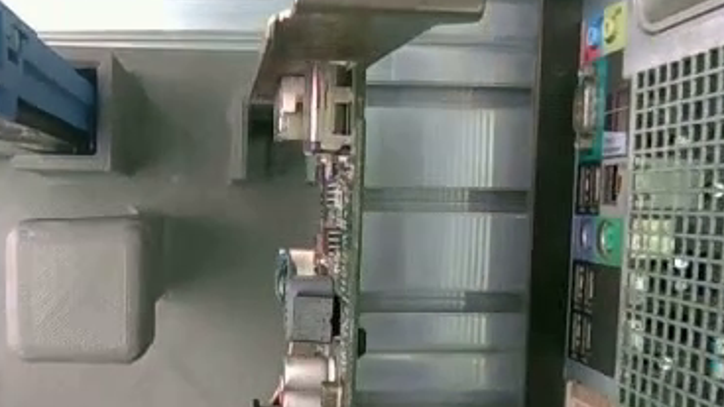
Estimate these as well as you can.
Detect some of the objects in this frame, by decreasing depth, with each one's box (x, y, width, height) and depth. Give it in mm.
- gray component tray: [10, 49, 134, 126]; 263 mm
- gray component tray: [6, 212, 153, 152]; 155 mm

